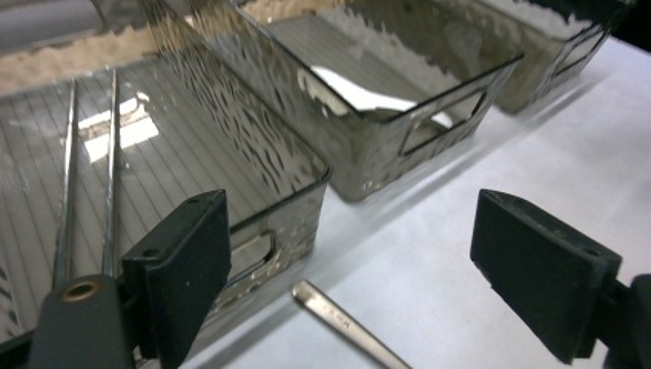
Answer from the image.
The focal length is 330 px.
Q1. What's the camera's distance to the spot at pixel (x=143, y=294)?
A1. It's about 63 mm away.

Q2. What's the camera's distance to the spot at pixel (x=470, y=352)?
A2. It's about 180 mm away.

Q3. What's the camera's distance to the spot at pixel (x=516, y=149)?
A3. It's about 287 mm away.

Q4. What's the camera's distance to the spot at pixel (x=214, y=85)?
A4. It's about 224 mm away.

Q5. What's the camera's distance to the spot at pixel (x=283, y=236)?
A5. It's about 159 mm away.

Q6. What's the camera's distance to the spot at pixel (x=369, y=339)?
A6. It's about 179 mm away.

